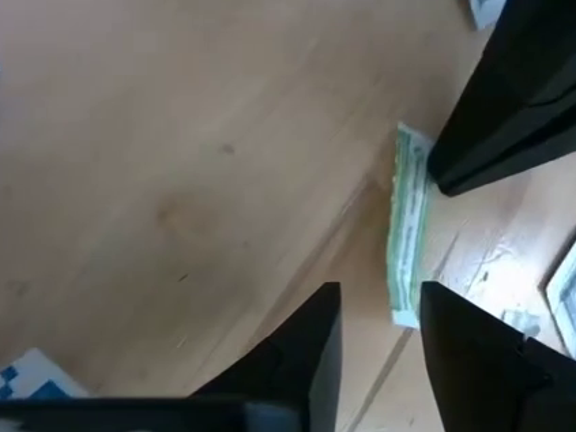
if the hand moves 1.1 inches straight ahead, does it still fall short of the thin green-striped packet seen at (413, 143)
Yep
In the image from the wrist camera, what shift lines the gripper up on the thin green-striped packet seen at (413, 143), in inches? Number only. Use signs: + is right and up.
0.4, 1.3
